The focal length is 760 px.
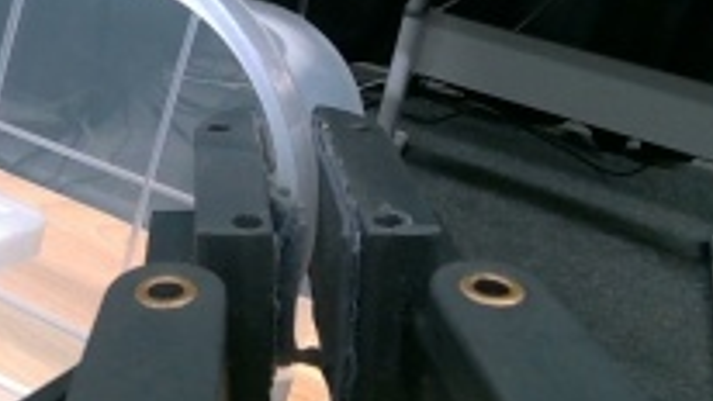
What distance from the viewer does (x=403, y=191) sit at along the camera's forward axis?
8.9 cm

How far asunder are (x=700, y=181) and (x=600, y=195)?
0.313m

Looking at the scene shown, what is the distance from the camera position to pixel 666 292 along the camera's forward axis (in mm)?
1656

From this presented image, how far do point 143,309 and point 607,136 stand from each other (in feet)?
6.849

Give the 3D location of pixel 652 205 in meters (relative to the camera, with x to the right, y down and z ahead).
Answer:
(0.676, 0.005, 1.907)

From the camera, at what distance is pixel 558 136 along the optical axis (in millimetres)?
2087

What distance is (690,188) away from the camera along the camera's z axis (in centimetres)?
199.9

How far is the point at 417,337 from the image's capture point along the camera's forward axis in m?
0.082

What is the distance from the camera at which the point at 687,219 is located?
1.883 metres

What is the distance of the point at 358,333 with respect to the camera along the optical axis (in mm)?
84

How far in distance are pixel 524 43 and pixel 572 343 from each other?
1636 mm

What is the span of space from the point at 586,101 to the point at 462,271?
1.658 meters

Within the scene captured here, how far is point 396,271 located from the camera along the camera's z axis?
8.2 centimetres

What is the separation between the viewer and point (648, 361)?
1.480 metres

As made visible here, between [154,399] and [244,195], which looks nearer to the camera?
[154,399]

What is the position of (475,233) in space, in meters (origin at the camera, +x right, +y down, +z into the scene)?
(0.242, 0.065, 1.671)

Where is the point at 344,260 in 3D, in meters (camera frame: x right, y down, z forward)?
(-0.002, 0.007, 0.085)

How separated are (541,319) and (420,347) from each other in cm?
1.5

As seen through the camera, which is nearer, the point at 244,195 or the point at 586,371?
the point at 586,371

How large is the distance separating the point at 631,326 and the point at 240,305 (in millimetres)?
1563
